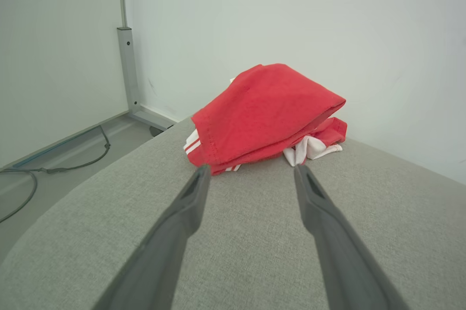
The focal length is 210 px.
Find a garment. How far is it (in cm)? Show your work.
Position in the image: (274, 106)
Edge pixels: (250, 68), (272, 157)
Span in the image = sqrt((272 - 250)^2 + (157 - 68)^2) = 92 px
True span: about 11.8 cm
Depth = focal length * true span / span in the image = 210 * 11.8 / 92 = 26.9 cm
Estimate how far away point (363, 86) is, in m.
0.536
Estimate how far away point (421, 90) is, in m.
0.491
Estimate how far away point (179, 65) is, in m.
0.725
